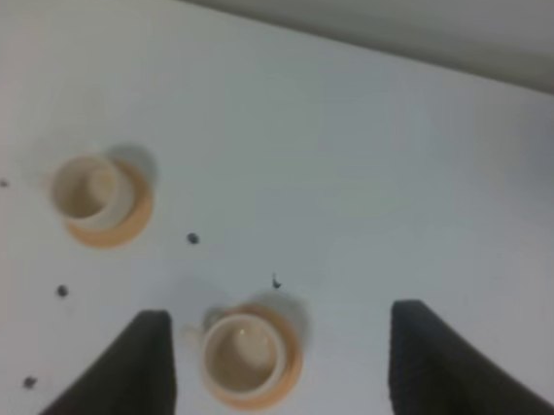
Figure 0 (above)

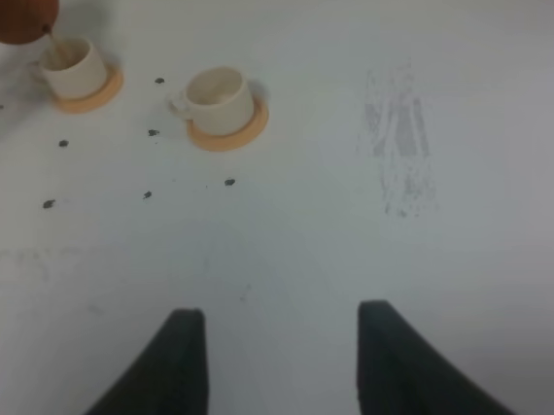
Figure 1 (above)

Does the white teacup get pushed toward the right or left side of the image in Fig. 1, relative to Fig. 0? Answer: right
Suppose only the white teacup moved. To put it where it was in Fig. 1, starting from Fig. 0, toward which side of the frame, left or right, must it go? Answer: right
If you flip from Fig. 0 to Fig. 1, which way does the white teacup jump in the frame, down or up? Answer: up
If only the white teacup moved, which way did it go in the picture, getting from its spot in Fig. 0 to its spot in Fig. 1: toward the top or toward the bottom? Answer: toward the top
